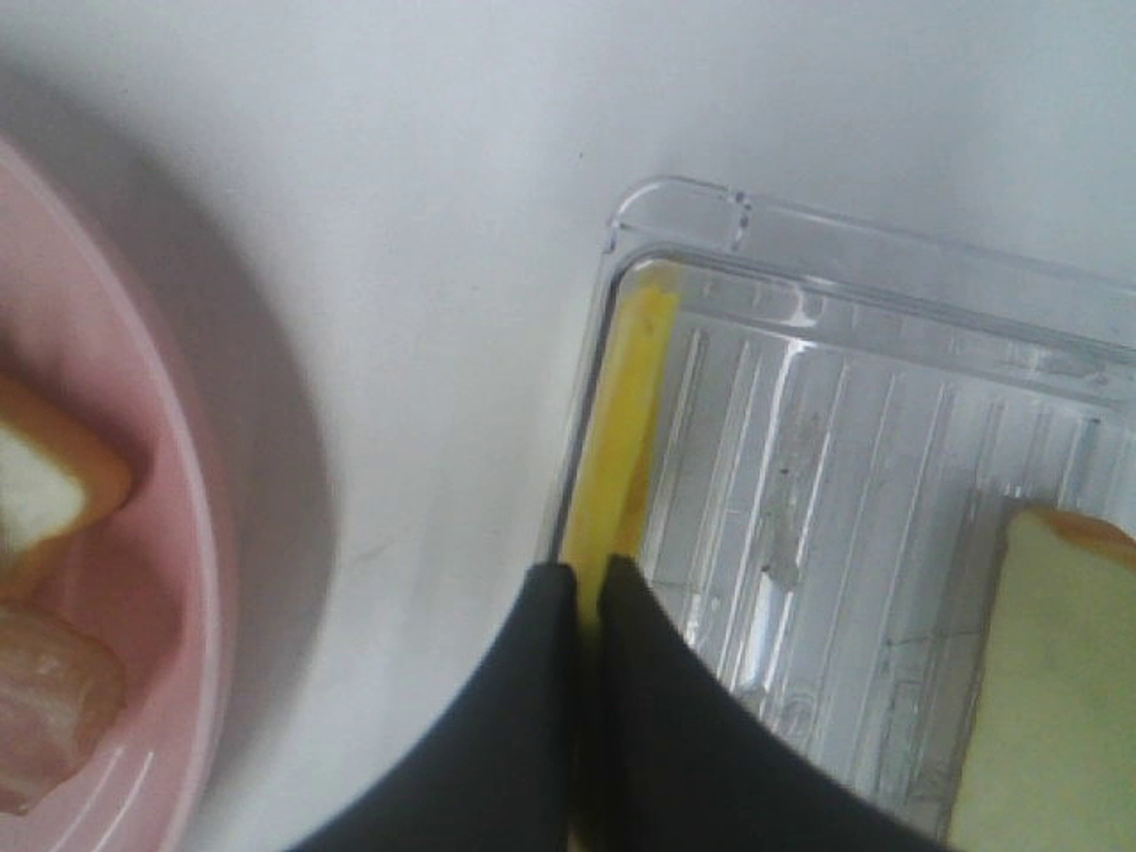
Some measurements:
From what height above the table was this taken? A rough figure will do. The camera is 18 centimeters above the table.
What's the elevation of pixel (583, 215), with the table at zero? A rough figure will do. Measured up from the table, pixel (583, 215) is at 0 centimeters.
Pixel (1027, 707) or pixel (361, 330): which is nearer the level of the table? Of pixel (1027, 707) and pixel (361, 330), pixel (361, 330) is lower.
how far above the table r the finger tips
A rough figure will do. The fingertips are 7 centimeters off the table.
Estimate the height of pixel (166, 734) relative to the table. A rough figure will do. Pixel (166, 734) is 2 centimeters above the table.
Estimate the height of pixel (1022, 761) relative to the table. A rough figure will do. Measured up from the table, pixel (1022, 761) is at 3 centimeters.
